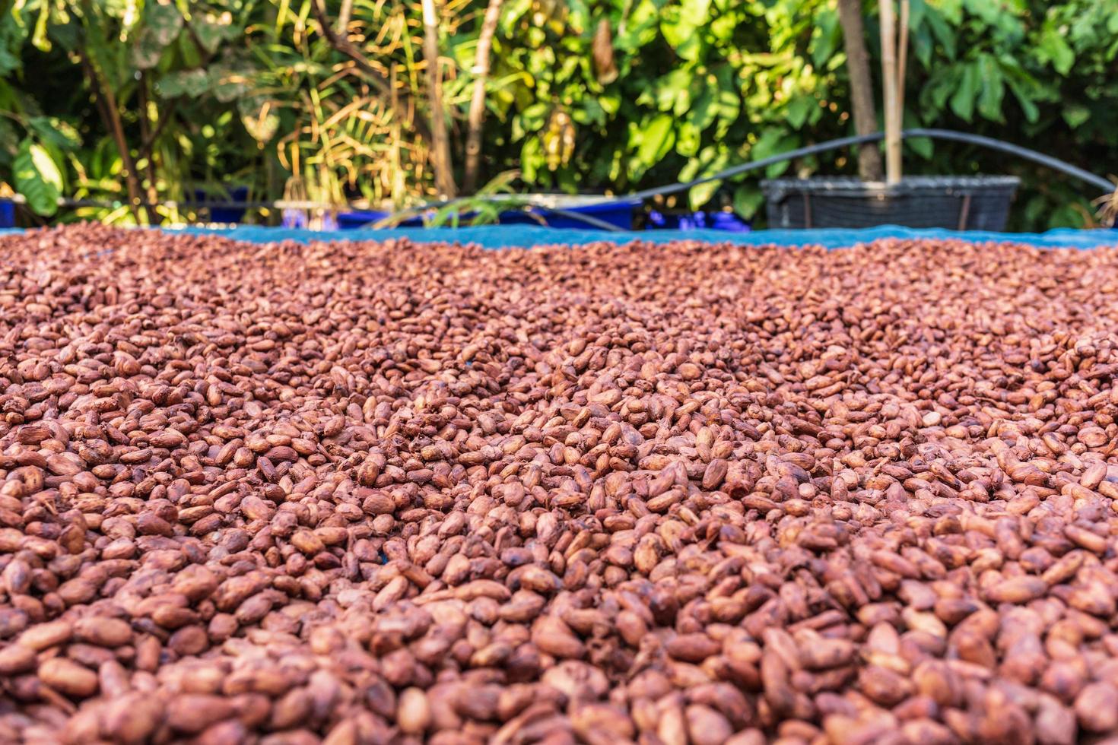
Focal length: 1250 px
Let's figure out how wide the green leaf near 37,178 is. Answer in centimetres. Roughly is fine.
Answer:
About 9 cm, judging by the image.
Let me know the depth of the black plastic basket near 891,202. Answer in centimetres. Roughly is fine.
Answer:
I'd say 230 cm.
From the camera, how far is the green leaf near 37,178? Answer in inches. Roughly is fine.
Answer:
It's about 100 in away.
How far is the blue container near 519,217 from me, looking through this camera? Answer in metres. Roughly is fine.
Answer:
It's 2.46 m away.
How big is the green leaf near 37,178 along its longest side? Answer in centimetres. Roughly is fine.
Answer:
17 cm or so.
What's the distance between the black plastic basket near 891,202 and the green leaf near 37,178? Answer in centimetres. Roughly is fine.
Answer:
They're about 169 cm apart.
